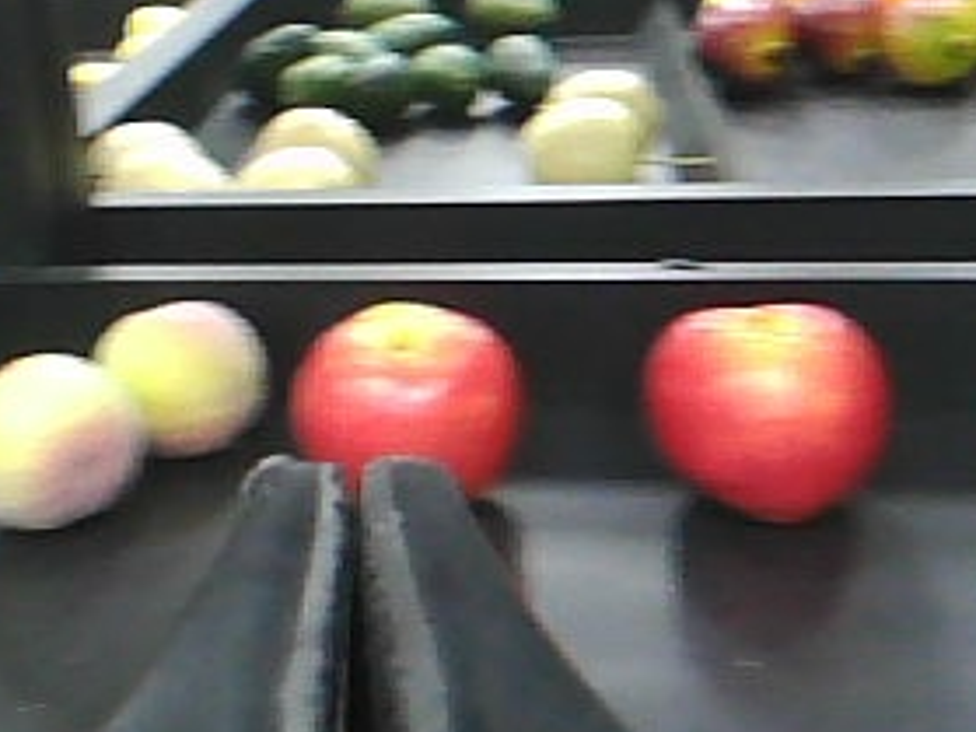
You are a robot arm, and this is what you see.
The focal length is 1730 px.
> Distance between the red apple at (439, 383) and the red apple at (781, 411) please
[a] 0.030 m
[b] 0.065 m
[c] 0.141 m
c
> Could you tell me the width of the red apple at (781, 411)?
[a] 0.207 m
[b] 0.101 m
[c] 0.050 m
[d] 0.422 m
b
